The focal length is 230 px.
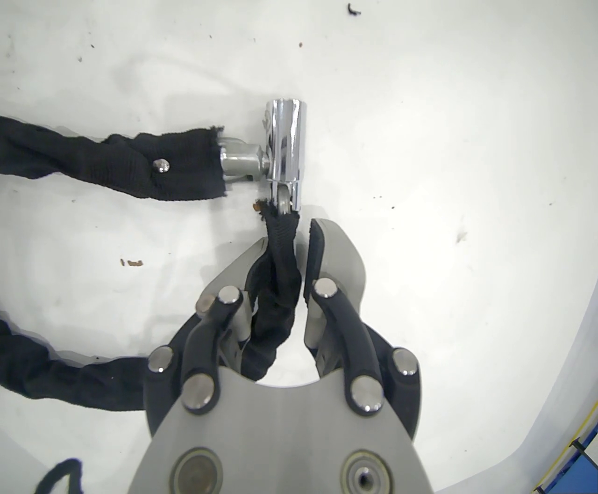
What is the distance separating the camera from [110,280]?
128 mm

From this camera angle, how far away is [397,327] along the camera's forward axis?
0.172 m

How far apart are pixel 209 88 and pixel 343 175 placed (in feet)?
0.257

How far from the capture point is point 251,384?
0.061 meters

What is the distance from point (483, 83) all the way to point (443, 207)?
7.3 centimetres

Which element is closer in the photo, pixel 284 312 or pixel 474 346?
pixel 284 312

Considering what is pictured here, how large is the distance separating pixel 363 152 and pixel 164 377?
0.130 metres

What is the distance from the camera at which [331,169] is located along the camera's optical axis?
122mm

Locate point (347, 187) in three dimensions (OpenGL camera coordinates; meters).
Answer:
(0.033, 0.031, -0.126)

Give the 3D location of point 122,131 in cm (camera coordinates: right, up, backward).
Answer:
(-7.8, 5.2, -10.2)

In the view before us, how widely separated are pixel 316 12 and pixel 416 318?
202 mm

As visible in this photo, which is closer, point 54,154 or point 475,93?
point 54,154

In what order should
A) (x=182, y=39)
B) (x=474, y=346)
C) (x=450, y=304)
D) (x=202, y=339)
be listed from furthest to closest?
(x=474, y=346) > (x=450, y=304) > (x=182, y=39) > (x=202, y=339)

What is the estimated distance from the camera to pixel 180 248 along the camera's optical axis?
12.6 cm

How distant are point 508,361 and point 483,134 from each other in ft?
0.775

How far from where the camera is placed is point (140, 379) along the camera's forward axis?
5.66 inches

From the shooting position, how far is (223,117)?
0.348 ft

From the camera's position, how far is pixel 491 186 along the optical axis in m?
0.139

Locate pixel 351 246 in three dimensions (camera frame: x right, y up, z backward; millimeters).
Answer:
(27, -2, -99)

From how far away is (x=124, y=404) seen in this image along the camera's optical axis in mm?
139

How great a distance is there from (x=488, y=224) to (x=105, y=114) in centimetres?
23.5

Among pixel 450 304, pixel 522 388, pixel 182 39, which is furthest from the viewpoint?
pixel 522 388

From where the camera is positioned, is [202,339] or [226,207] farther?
[226,207]
